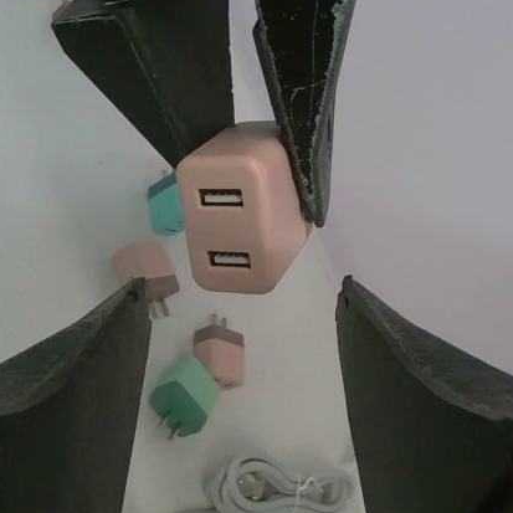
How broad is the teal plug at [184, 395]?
Roughly 50mm.
